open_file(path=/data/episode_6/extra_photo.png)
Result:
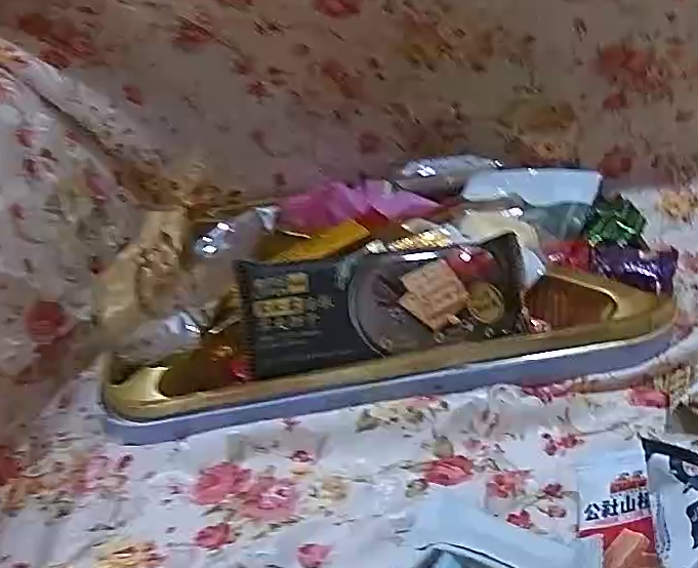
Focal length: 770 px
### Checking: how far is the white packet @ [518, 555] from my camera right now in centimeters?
The depth of the white packet @ [518, 555] is 26 cm.

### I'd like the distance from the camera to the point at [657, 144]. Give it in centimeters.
Measured from the camera, the point at [657, 144] is 50 cm away.

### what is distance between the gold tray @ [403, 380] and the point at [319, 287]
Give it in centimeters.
Going straight from the gold tray @ [403, 380] to the point at [319, 287] covers 6 cm.

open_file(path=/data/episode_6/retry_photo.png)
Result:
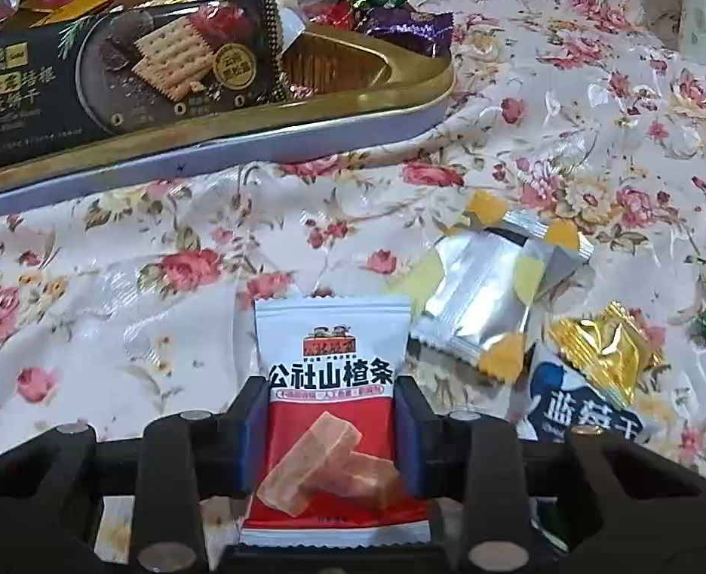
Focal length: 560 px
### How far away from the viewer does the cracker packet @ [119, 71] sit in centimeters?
The cracker packet @ [119, 71] has a depth from the camera of 19 cm.

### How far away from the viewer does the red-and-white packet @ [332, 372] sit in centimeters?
The distance from the camera to the red-and-white packet @ [332, 372] comes out to 15 cm.

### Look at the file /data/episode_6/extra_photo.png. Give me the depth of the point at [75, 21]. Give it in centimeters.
The camera depth at the point at [75, 21] is 45 cm.

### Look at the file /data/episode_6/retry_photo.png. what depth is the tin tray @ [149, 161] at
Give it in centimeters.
The tin tray @ [149, 161] lies at roughly 20 cm from the camera.

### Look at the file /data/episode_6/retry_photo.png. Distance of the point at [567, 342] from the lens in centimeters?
The point at [567, 342] is at a depth of 16 cm.

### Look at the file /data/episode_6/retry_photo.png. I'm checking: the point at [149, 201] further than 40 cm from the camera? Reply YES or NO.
NO

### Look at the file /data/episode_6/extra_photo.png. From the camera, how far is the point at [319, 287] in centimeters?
The photo places the point at [319, 287] at a depth of 37 cm.

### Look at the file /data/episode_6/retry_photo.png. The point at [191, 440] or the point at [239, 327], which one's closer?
From the camera's viewpoint, the closer of the point at [239, 327] and the point at [191, 440] is the point at [191, 440].

